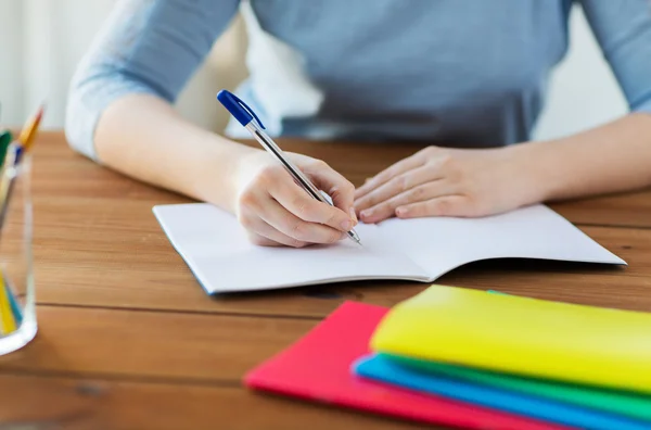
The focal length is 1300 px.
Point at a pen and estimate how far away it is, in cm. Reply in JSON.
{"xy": [271, 146], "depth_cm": 89.0}
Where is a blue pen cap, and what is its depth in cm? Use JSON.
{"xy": [238, 108], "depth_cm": 87.5}
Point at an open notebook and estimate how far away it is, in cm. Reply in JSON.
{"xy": [375, 255], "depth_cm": 89.5}
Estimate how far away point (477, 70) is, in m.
1.291
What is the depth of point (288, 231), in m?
0.892
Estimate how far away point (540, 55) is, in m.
1.329
